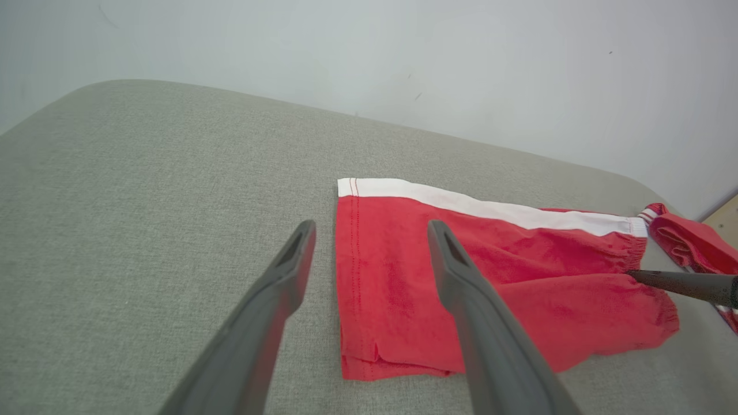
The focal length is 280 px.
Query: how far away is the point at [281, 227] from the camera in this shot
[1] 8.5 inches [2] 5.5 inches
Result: [1] 8.5 inches
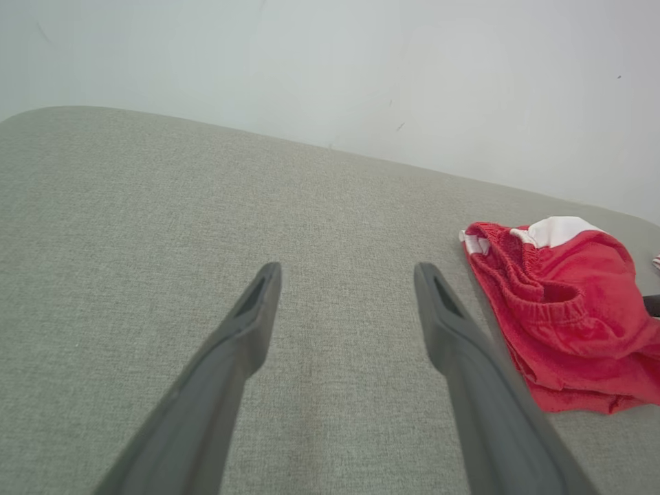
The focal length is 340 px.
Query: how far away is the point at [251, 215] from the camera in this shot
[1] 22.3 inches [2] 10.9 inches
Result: [2] 10.9 inches
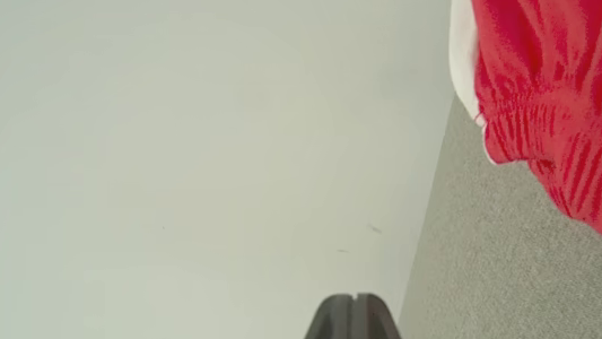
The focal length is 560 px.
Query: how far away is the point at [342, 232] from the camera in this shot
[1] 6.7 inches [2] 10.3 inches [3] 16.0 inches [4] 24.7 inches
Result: [4] 24.7 inches
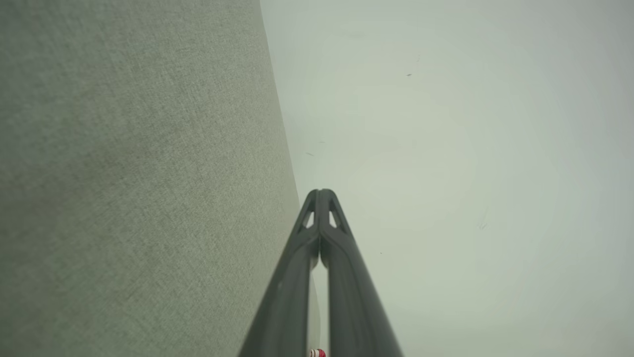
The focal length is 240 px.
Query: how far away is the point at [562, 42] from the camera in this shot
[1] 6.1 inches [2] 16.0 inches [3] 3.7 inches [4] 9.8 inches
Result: [2] 16.0 inches
